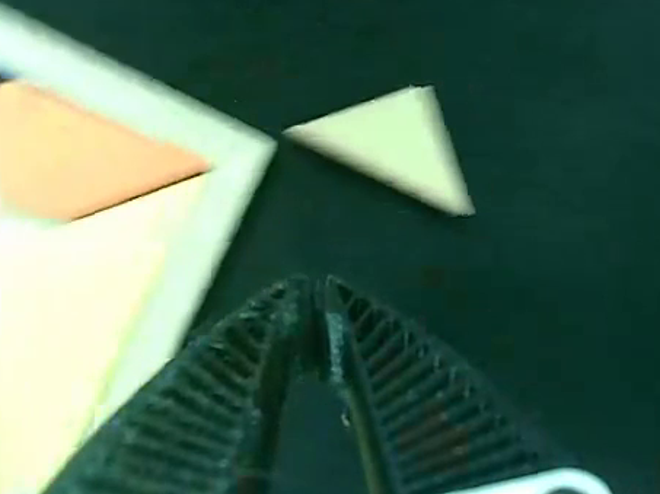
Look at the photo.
Q: please estimate depth for the plain wood triangle at pixel (388, 146)
No need to be exact.
A: 17 centimeters.
Q: Work out how far the point at (433, 91) is from the camera's viewpoint. No need to be exact.
A: 18 centimeters.
Q: the camera and the point at (561, 434) more than 40 centimeters apart?
A: No.
Q: Need depth of the point at (72, 263) from the camera. No need to be exact.
A: 16 centimeters.
Q: Is distance camera to the point at (408, 75) smaller than 10 centimeters?
A: No.
Q: From where this photo was taken, how far away is the point at (484, 216)? No need to be exact.
A: 18 centimeters.
Q: Length of the straight line joining the plain wood triangle at pixel (388, 146) and the point at (408, 75)? No need to be exact.
A: 2 centimeters.
Q: the depth at the point at (222, 279)? No need to be exact.
A: 17 centimeters.
